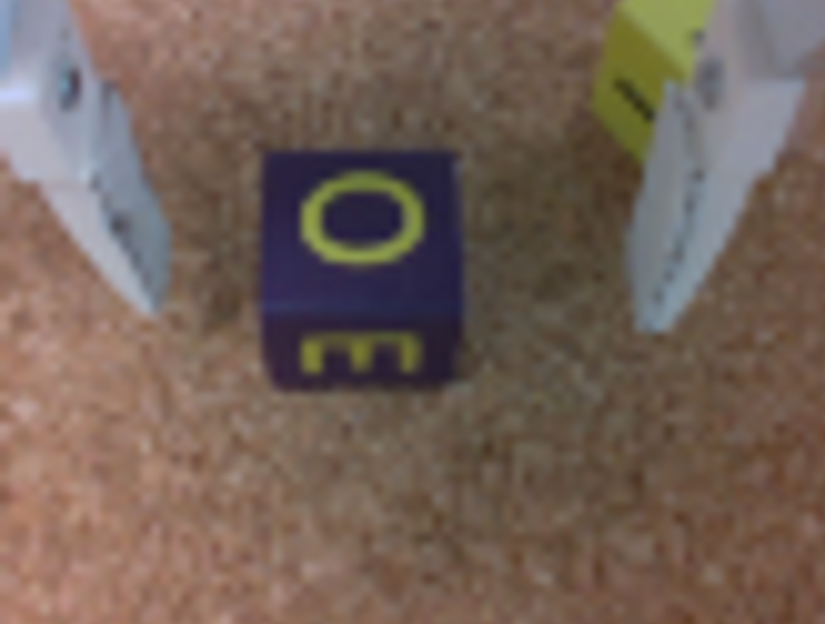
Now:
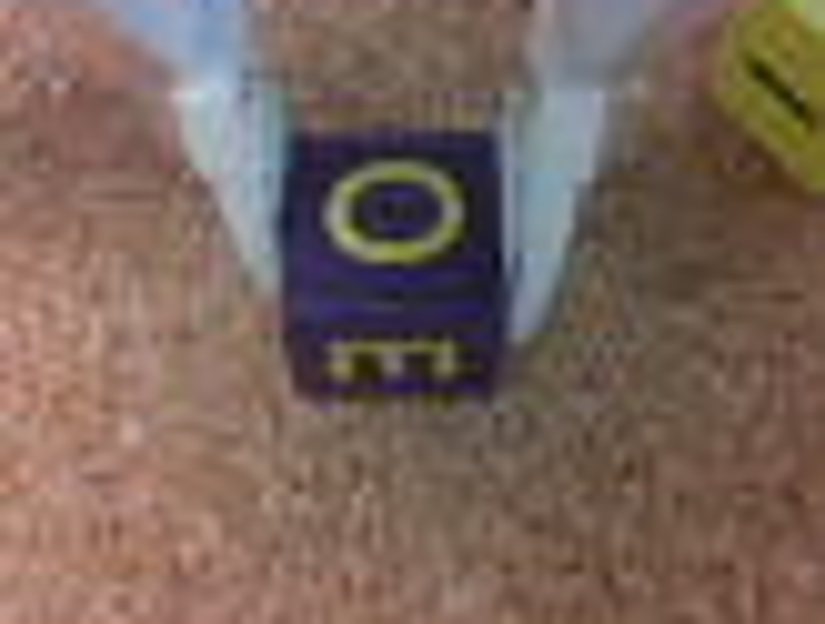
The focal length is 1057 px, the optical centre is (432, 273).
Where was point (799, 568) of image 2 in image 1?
[633, 541]
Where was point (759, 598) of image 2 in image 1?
[596, 569]
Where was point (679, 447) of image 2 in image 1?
[535, 432]
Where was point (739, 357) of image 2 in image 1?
[598, 350]
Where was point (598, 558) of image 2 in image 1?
[451, 531]
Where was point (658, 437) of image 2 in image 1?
[517, 423]
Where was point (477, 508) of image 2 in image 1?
[344, 484]
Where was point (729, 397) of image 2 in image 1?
[585, 387]
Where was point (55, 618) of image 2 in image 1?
out of view
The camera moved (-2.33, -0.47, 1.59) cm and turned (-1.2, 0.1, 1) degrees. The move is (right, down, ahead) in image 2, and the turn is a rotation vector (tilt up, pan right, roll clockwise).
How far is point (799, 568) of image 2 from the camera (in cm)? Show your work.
Match in image 1: (633, 541)
Lens distortion: small
Corrected for the turn = (633, 541) rotated by (1.2, -0.1, -1) degrees = (635, 514)
Shift in x = 635 − 799 = -164 px
Pixels from centre = 635 − 432 = 203 px
Depth = (focal length × move right − pixels from centre × move ahead) / shift = (1057 × (-2.33) − 203 × 1.59) / (-164) = (-2462.81 − 322.77) / (-164) = -2785.58 / (-164) = 17.0 cm
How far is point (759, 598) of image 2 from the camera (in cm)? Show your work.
Match in image 1: (596, 569)
Lens distortion: small
Corrected for the turn = (596, 569) rotated by (1.2, -0.1, -1) degrees = (598, 542)
Shift in x = 598 − 759 = -161 px
Pixels from centre = 598 − 432 = 166 px
Depth = (focal length × move right − pixels from centre × move ahead) / shift = (1057 × (-2.33) − 166 × 1.59) / (-161) = (-2462.81 − 263.94) / (-161) = -2726.75 / (-161) = 16.9 cm
